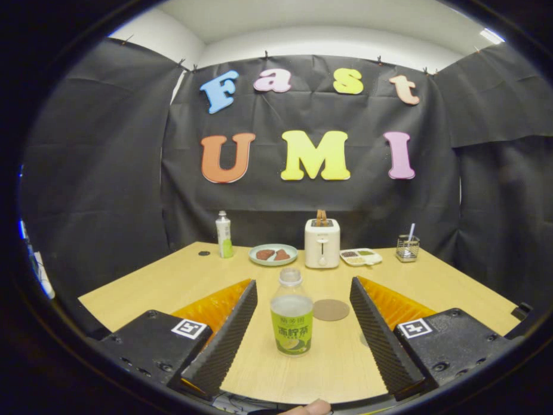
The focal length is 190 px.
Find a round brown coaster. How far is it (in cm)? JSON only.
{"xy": [331, 309], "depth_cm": 38.4}
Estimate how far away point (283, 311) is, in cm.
20.6
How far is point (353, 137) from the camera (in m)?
0.93
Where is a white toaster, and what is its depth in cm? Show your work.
Location: (320, 236)
Edges: (304, 243), (339, 243)
Size in the image = 339 − 304 = 35 px
Actual size ≈ 12.0 cm
Distance from the camera = focal length × actual size / size in the image = 190 × 12.0 / 35 = 65.1 cm
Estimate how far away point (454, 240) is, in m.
0.88
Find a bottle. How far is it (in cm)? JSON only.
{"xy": [291, 305], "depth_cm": 20.9}
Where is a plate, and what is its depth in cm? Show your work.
Location: (275, 246)
Edges: (249, 254), (297, 254)
Size in the image = 297 − 249 = 48 px
Actual size ≈ 19.7 cm
Distance from the camera = focal length × actual size / size in the image = 190 × 19.7 / 48 = 78.0 cm
